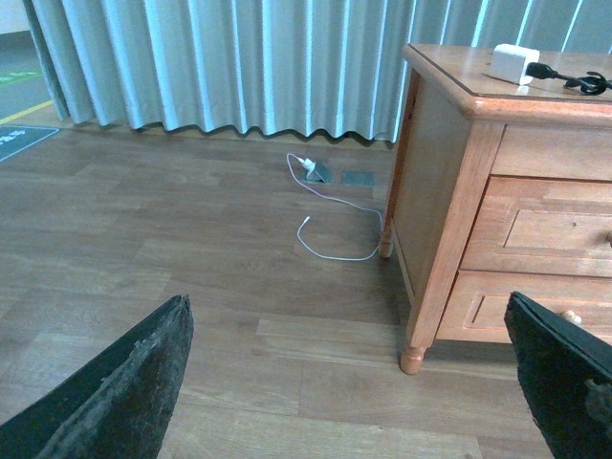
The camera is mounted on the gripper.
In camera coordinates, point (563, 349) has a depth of 7.7cm.
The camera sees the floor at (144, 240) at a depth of 105.0cm.
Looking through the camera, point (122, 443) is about 7.1cm away.
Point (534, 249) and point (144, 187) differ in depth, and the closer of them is point (534, 249).
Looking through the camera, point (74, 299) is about 86.1cm away.
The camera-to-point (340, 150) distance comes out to 164.3cm.
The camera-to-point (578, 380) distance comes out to 7.4cm.
